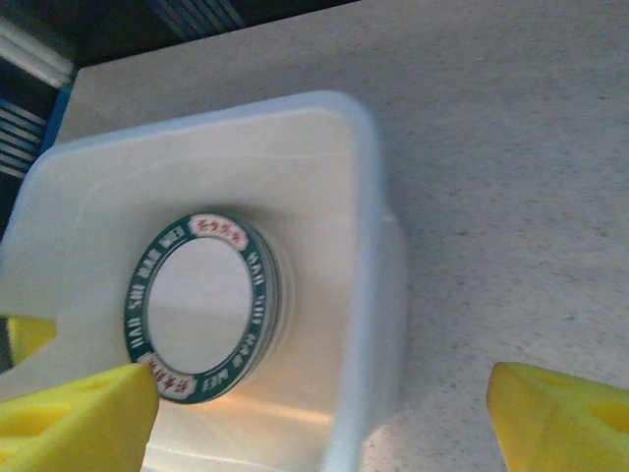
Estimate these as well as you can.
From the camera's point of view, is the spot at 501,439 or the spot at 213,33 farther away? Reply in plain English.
That would be the spot at 213,33.
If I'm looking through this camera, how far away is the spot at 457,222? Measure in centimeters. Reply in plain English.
34.1 centimetres or so.
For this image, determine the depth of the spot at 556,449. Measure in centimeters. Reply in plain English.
6.8 centimetres, roughly.
